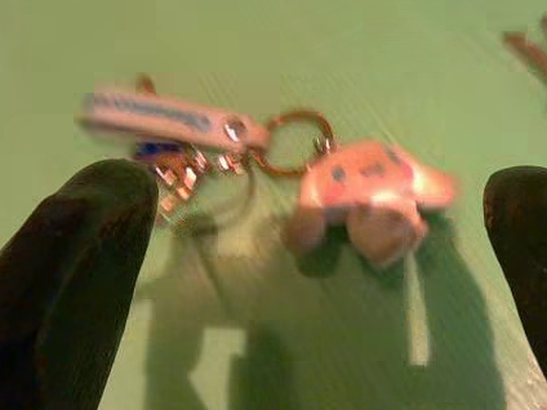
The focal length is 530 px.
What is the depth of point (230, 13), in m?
0.20
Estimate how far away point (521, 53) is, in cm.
17.7
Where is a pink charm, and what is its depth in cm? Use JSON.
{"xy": [367, 186], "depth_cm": 13.6}
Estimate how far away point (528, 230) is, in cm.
8.5
